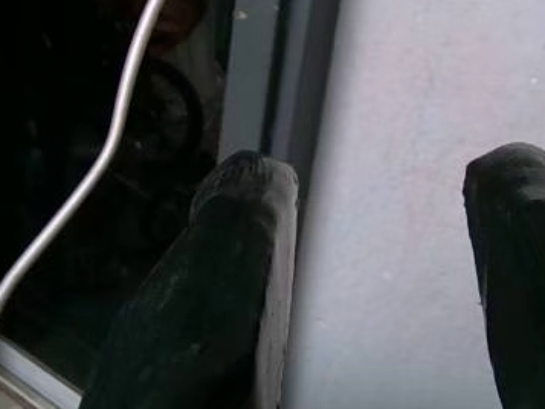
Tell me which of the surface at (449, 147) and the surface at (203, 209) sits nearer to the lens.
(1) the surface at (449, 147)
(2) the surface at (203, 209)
2
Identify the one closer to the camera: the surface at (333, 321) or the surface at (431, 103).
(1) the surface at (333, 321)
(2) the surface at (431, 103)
2
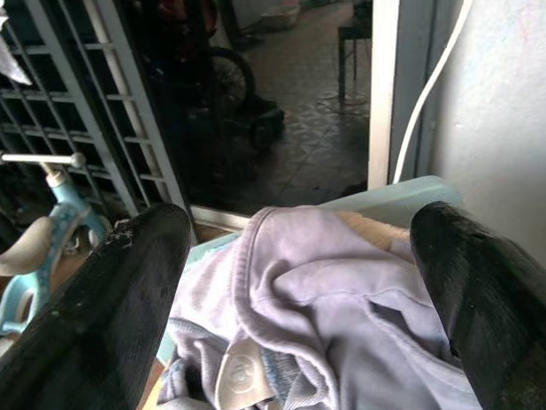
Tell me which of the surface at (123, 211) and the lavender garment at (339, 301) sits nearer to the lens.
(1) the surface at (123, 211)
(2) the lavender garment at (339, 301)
2
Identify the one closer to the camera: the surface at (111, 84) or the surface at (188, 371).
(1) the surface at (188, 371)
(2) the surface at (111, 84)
1
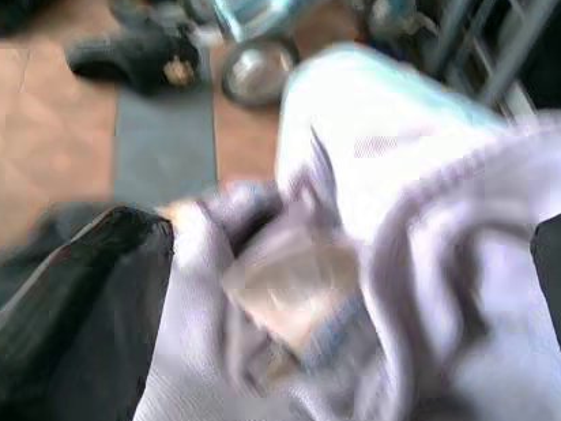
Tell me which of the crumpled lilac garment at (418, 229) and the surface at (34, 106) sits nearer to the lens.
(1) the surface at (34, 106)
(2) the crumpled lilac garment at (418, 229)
2
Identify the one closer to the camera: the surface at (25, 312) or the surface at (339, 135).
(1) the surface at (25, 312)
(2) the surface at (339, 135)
1
